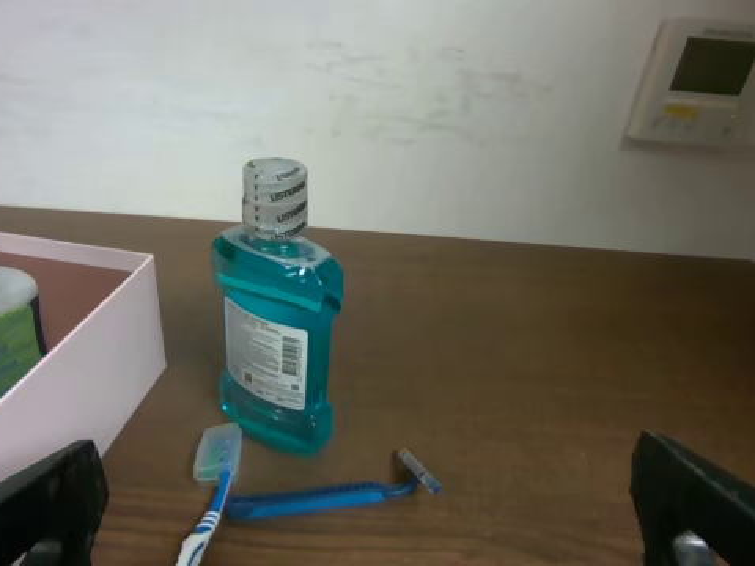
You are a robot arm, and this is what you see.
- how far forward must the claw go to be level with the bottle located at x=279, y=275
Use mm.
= 157
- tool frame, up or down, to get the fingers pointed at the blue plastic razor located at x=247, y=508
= down
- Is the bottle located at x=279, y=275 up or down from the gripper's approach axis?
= down
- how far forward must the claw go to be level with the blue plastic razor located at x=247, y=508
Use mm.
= 122
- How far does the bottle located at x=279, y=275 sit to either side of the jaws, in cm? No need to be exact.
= left: 4
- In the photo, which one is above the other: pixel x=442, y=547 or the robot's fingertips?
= the robot's fingertips
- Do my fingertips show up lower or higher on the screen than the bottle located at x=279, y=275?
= lower
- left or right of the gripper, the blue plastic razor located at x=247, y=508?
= left
